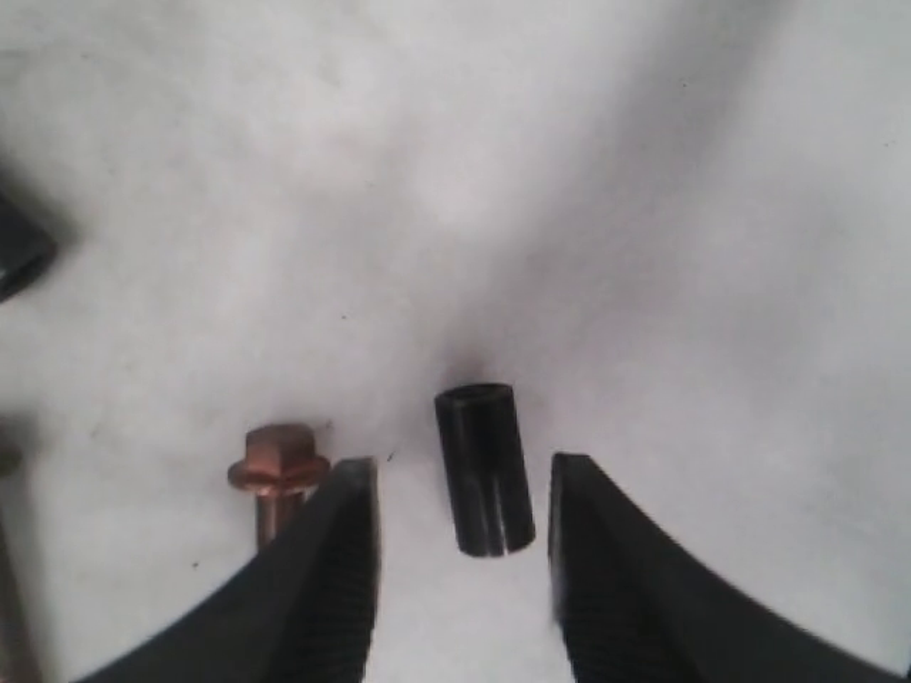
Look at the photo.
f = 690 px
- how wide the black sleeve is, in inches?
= 0.6
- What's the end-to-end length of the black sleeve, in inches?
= 1.4
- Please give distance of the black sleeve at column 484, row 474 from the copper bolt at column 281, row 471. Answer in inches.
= 1.6
